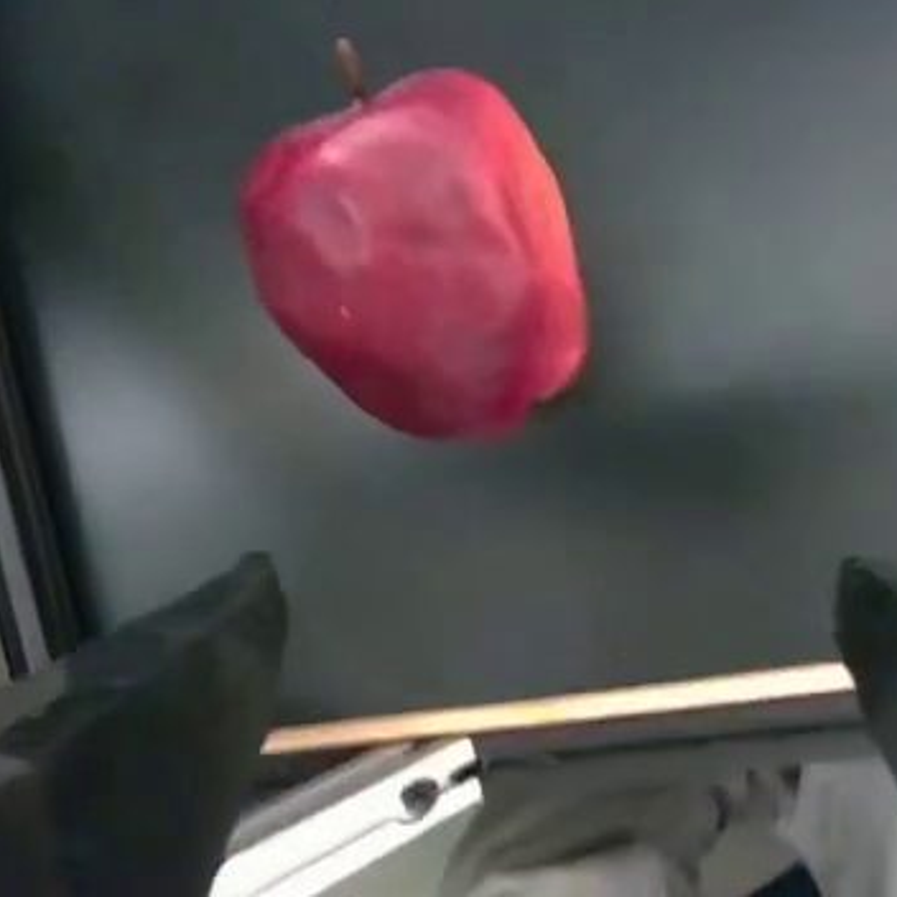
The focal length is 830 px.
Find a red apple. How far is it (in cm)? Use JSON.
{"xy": [401, 200], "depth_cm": 16.1}
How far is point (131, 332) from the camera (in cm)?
23.6
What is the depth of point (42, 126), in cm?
22.8
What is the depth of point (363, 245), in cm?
16.3
